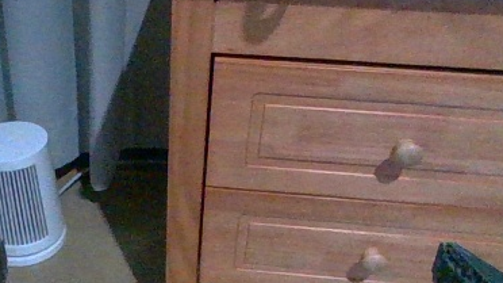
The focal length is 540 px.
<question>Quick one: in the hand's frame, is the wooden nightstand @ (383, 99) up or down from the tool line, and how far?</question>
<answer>For the arm to point straight at the wooden nightstand @ (383, 99), its up/down shift in the end effector's frame is 13.7 centimetres down.</answer>
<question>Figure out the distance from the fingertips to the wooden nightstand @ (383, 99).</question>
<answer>Measured at the fingertips, my distance to the wooden nightstand @ (383, 99) is 42.5 centimetres.</answer>
